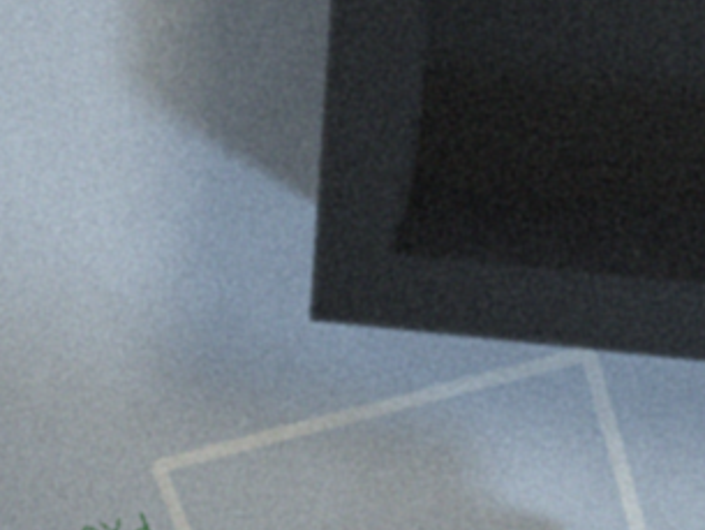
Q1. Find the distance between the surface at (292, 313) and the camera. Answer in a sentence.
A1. By my estimate, the surface at (292, 313) is 138 mm from the camera.

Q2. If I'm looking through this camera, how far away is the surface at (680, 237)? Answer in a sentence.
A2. In this image, the depth of the surface at (680, 237) is roughly 110 mm.

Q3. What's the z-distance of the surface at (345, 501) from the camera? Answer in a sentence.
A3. The estimated depth of the surface at (345, 501) from the camera is 144 mm.

